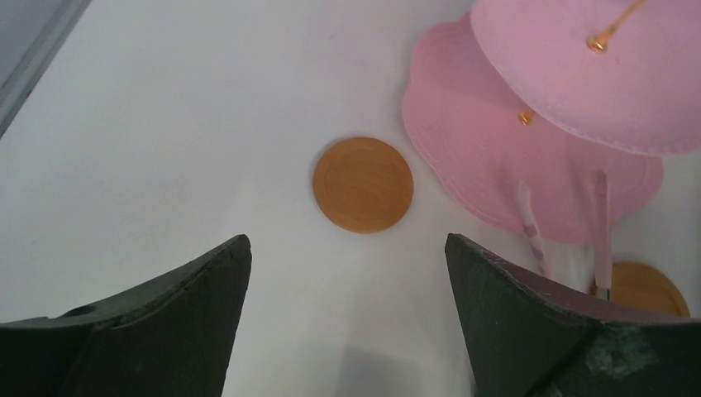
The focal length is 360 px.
Q: Does the width of the round brown coaster at x=363, y=184 fall short of 6 cm? Yes or no?
A: no
Q: State which way the stand at x=529, y=165 must move sideways for it to be horizontally centred in the photo.
A: left
Q: In terms of the image's left and right, which way does the stand at x=529, y=165 go to reach the round brown coaster at x=363, y=184?
A: left
